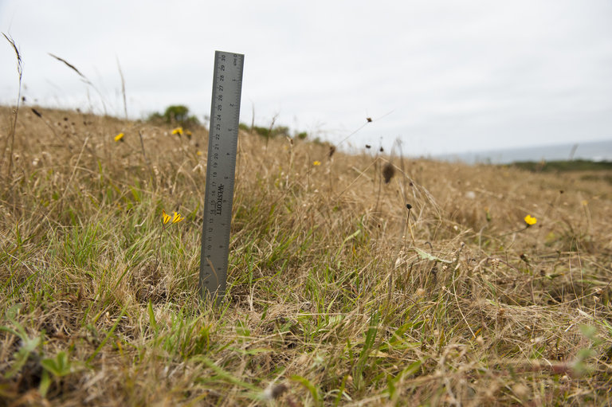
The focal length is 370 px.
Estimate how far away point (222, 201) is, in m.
0.396
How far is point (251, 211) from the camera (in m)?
0.536
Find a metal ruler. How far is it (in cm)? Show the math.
Position in the image: (219, 173)
Edge pixels: (212, 295), (229, 53)
Apparent size = √((229 - 212)² + (295 - 53)²) = 243 px
Actual size ≈ 25.6 cm
Depth = focal length × actual size / apparent size = 370 × 25.6 / 243 = 39.0 cm
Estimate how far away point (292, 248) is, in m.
0.495
